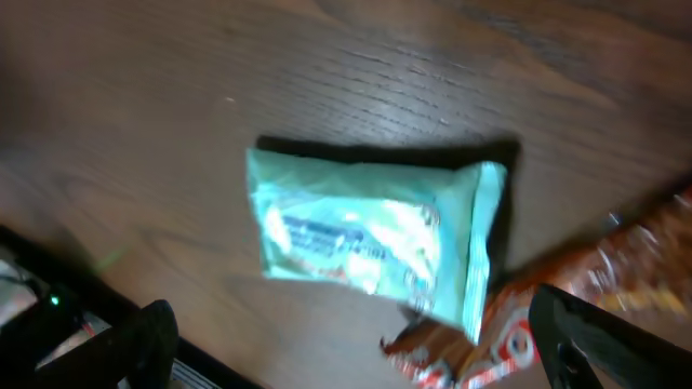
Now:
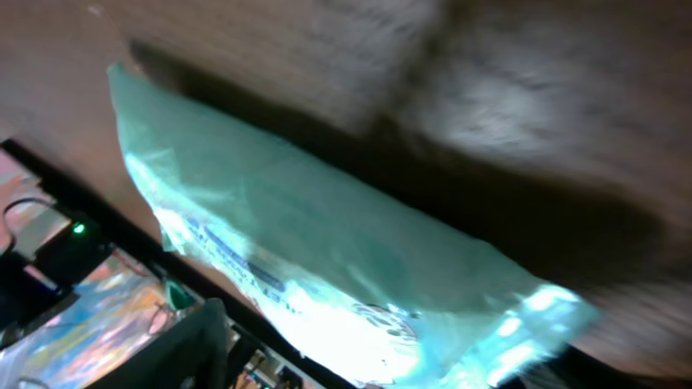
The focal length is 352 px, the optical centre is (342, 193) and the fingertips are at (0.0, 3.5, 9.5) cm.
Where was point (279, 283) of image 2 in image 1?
[359, 233]
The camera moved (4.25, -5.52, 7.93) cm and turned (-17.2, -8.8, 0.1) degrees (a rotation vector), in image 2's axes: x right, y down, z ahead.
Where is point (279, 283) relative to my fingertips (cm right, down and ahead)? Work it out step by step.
Same point in image 1: (359, 233)
Lens distortion: small
Without the rotation = (359, 233) rotated by (17.2, 8.8, -0.1) degrees = (415, 126)
Shift in y = 126 − 283 = -157 px
Pixels from centre = 126 − 193 = -67 px
Depth = (focal length × move down − pixels from centre × move ahead) / shift = (352 × (-5.52) − (-67) × 7.93) / (-157) = (-1943.04 − (-531.31)) / (-157) = -1411.73 / (-157) = 9.0 cm
Right of the camera = (x − centre x) × depth / focal length = (279 − 342) × 9.0 / 352 = -1.6 cm
Down from the camera = (y − centre y) × depth / focal length = (283 − 193) × 9.0 / 352 = 2.3 cm
From the fingertips = (right, down, depth) − fingertips = (-1.6, 2.3, 9.0) − (0.0, 3.5, 9.5) = (-1.6, -1.2, -0.5) cm
Between the fingers? maybe
